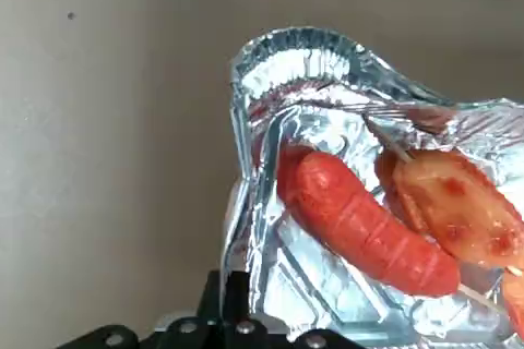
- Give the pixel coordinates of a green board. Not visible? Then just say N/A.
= N/A
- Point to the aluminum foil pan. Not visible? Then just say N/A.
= x=305, y=62
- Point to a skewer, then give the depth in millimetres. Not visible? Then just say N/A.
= x=477, y=299, 218 mm
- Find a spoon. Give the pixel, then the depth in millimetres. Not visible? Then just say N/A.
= N/A
